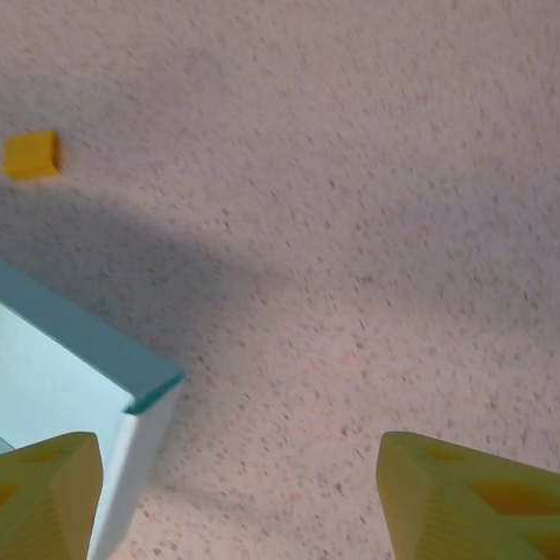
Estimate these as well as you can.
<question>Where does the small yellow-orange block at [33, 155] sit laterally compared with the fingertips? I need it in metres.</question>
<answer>left 0.153</answer>
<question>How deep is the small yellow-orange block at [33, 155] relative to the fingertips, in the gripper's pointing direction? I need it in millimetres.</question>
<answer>283</answer>
